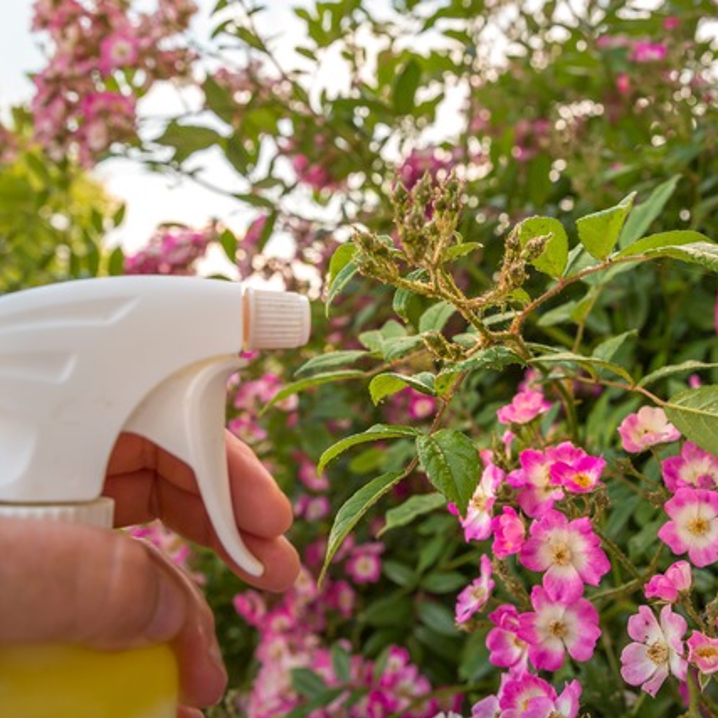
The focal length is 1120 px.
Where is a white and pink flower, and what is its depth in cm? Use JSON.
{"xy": [653, 649], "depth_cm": 36.8}
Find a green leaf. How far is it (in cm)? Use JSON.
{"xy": [707, 254], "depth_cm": 34.2}
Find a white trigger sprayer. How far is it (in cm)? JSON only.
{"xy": [105, 384], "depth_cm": 32.4}
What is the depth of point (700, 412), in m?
0.37
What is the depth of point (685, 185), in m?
0.67
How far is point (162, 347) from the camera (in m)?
0.33
